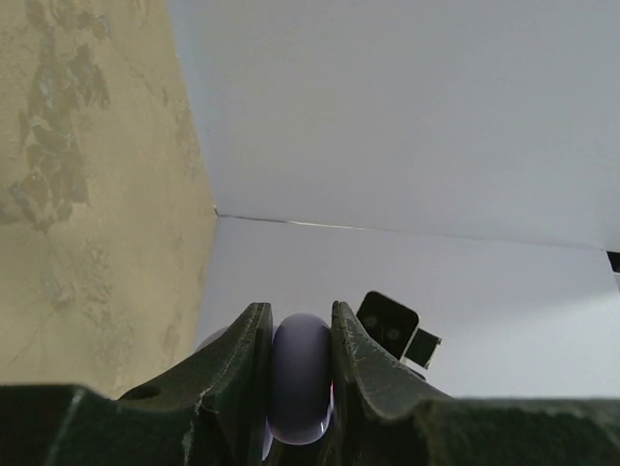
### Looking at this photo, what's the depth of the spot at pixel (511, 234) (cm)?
94.2

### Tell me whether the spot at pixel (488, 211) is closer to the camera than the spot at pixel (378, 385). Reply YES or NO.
NO.

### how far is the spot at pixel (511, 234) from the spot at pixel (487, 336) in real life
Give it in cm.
24.7

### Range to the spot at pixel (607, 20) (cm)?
49.6

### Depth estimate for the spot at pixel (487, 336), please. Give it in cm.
85.6

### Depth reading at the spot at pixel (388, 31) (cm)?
52.7

